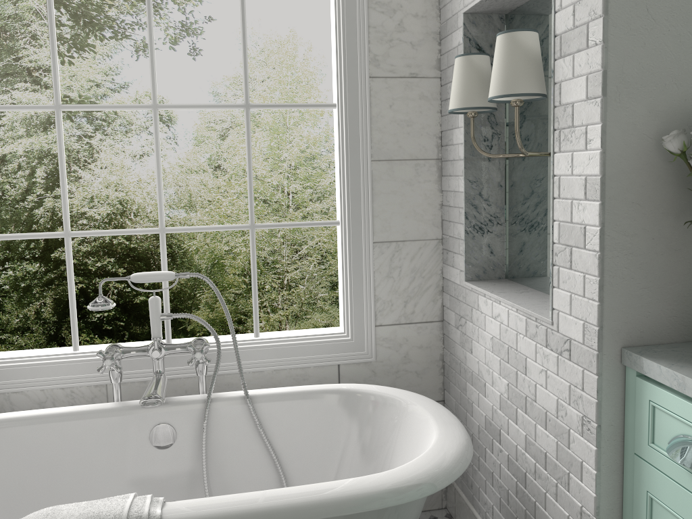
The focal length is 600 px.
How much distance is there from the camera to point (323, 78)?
7.64 meters

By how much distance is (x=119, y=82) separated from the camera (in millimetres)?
7201

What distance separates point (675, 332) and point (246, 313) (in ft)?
21.4

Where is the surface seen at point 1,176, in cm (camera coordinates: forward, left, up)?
(707, 406, 68)

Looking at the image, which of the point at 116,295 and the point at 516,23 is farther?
the point at 116,295

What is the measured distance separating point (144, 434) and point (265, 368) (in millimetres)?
577

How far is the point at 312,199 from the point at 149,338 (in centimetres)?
272

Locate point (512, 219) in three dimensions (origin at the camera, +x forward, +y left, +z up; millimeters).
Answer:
(2457, -684, 59)

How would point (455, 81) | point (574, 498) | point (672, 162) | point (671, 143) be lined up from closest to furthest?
point (671, 143)
point (672, 162)
point (574, 498)
point (455, 81)

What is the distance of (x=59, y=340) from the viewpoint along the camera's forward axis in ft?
24.1

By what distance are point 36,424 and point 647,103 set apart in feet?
7.57

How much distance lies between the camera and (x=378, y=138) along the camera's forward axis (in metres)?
2.66

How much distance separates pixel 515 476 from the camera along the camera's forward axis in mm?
2117

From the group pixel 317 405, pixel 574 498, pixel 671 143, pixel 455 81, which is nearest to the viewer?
pixel 671 143

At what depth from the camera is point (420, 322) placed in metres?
2.78

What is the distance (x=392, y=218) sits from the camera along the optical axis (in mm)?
2708

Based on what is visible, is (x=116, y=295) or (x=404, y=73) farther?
(x=116, y=295)

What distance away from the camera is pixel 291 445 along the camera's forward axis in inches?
94.1

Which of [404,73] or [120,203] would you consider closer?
[404,73]

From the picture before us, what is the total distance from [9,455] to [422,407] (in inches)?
60.4

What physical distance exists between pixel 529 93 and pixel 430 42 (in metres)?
0.96

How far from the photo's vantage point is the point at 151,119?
731 centimetres

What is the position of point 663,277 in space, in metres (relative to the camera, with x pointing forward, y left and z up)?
(1.61, -0.85, -0.12)
